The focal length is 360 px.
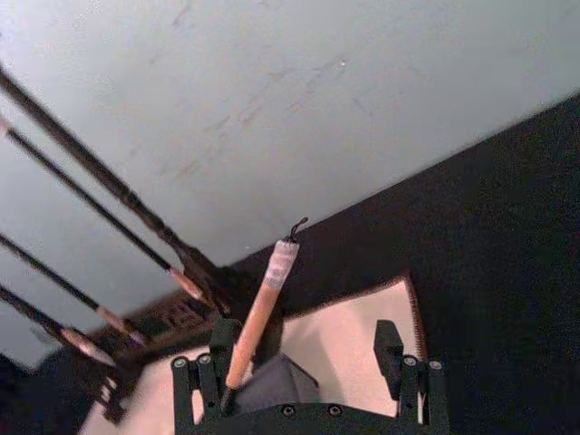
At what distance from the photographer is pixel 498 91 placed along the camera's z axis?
1.183 feet

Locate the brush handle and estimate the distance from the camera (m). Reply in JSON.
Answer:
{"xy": [258, 309], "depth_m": 0.239}

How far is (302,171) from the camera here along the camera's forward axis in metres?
0.453

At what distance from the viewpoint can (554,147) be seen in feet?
1.042

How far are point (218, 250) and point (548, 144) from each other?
43.9cm

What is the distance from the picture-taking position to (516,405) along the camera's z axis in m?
0.206

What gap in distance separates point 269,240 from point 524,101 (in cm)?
35.4

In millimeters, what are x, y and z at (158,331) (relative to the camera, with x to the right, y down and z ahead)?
(-146, 128, 399)

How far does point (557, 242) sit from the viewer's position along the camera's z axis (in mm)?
260

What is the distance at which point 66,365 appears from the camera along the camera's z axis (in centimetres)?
72.0

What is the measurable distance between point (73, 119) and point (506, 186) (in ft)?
1.629

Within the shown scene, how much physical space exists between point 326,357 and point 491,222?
0.186 meters

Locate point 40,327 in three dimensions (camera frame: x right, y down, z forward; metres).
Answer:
(-0.566, 0.251, 0.807)

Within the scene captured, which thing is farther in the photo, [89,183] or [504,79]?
[89,183]

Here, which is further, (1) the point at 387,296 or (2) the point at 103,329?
(2) the point at 103,329

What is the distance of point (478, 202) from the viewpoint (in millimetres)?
330

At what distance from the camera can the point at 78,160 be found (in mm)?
264

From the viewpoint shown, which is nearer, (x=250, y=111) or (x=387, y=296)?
(x=387, y=296)
